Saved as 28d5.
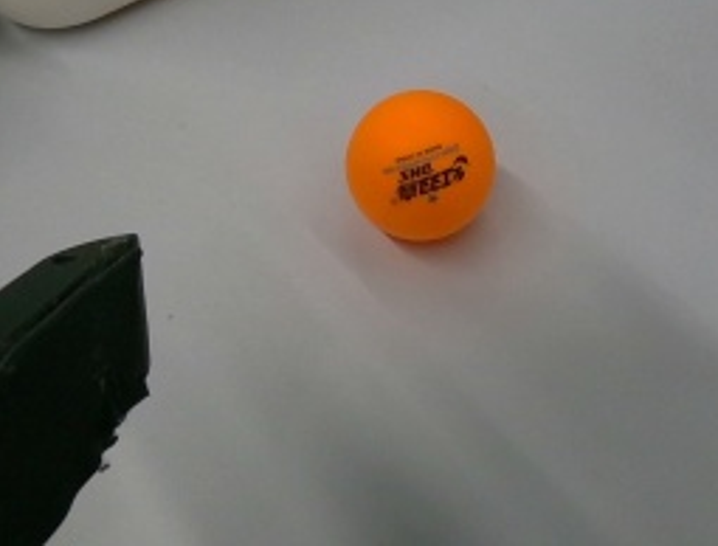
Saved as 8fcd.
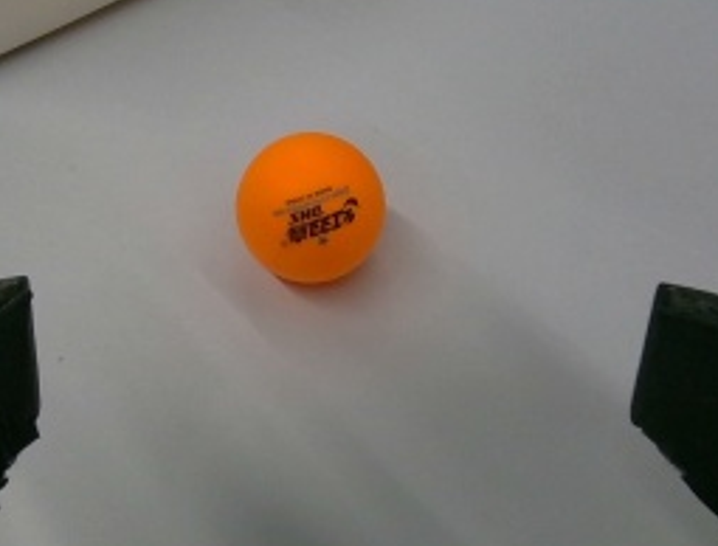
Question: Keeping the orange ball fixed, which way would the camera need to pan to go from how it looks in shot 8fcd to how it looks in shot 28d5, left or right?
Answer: left

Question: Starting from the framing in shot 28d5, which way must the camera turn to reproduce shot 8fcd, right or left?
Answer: right

